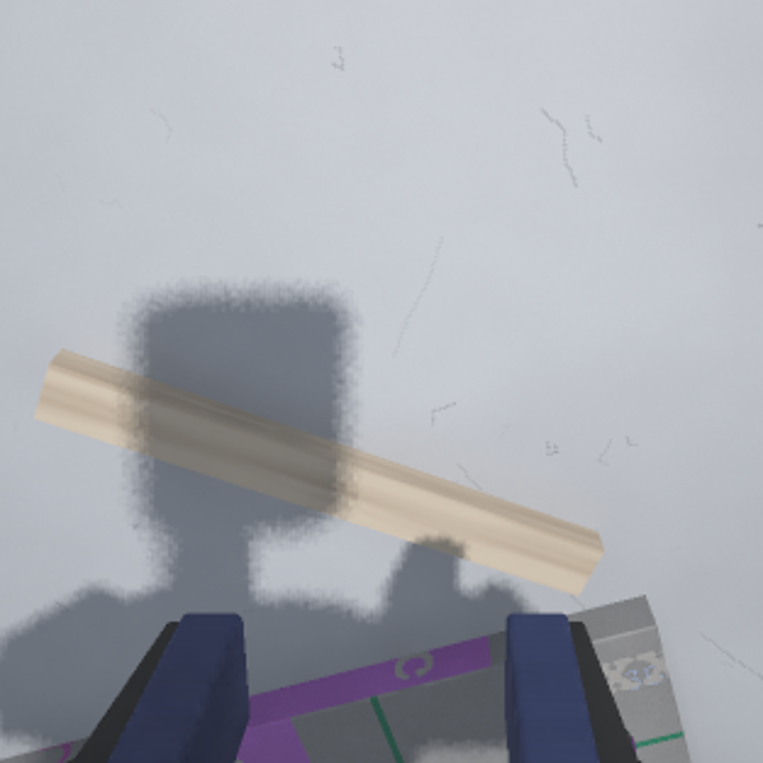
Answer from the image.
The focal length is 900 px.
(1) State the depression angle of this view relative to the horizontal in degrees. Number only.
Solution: 64
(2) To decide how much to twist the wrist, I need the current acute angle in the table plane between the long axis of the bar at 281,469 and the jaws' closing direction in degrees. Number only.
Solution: 23
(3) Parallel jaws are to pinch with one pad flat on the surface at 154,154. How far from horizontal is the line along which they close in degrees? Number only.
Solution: 90
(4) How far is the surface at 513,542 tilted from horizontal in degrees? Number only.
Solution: 0
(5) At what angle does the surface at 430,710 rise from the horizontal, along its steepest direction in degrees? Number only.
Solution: 0
